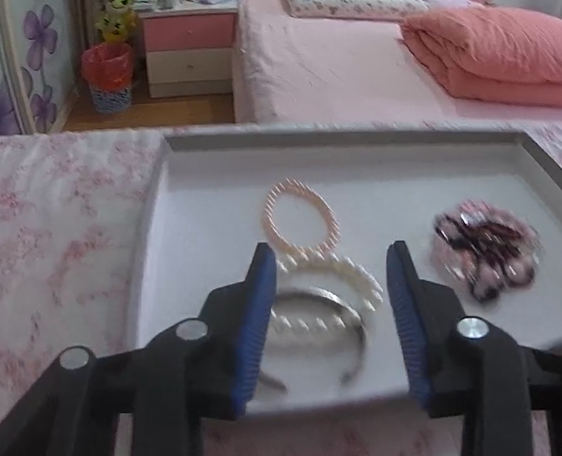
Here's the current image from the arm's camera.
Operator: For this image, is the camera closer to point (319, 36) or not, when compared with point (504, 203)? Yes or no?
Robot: No.
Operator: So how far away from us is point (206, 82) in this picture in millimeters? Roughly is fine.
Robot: Around 1842mm.
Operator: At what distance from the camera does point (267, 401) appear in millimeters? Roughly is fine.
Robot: Around 187mm.
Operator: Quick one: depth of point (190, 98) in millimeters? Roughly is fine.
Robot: Around 1882mm.
